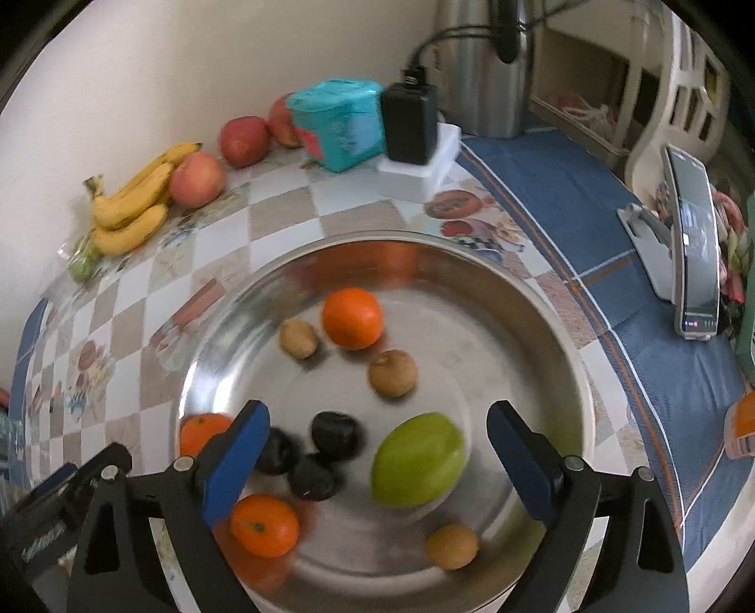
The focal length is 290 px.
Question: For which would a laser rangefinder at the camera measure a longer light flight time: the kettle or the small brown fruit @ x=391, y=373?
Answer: the kettle

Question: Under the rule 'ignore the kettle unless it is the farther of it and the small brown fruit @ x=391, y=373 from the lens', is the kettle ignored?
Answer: no

